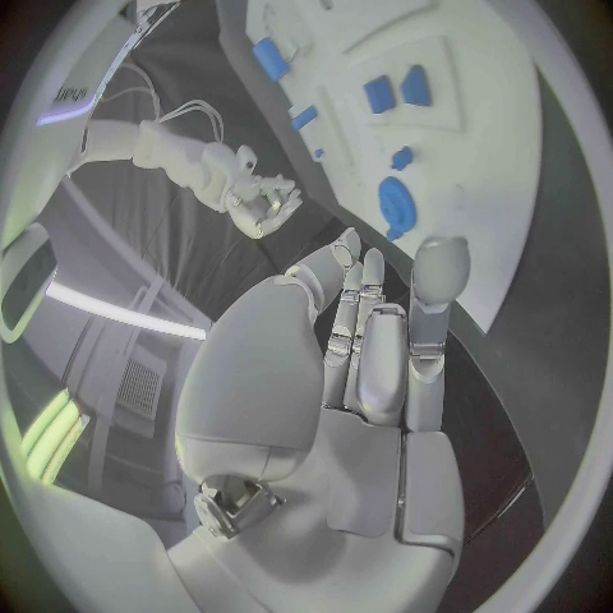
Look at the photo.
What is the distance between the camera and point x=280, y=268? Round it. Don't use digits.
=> One hundred thirty centimetres
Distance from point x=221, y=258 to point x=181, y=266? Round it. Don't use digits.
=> Thirty-three centimetres
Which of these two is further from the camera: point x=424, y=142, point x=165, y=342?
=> Point x=165, y=342
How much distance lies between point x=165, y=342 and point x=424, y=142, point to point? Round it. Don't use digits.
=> Two hundred forty-one centimetres
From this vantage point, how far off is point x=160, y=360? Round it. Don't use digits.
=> One hundred forty-five centimetres
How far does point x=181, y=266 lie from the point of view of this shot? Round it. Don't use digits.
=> One hundred nine centimetres
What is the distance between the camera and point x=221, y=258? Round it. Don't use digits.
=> One hundred fifteen centimetres
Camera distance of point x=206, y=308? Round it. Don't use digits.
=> One hundred thirty-one centimetres
